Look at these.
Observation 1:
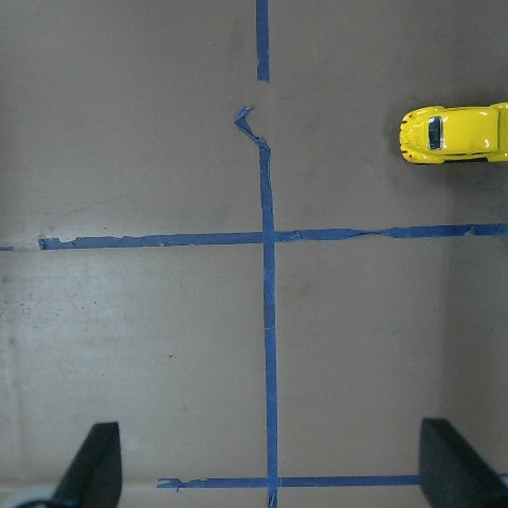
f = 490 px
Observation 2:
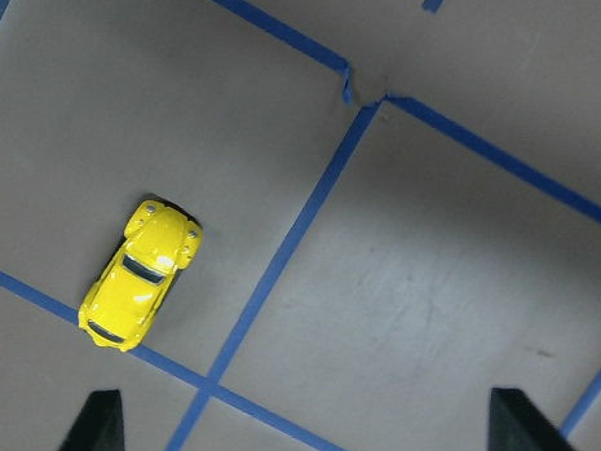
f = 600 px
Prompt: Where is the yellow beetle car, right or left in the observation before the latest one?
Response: right

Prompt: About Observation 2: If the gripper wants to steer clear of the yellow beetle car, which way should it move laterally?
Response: right

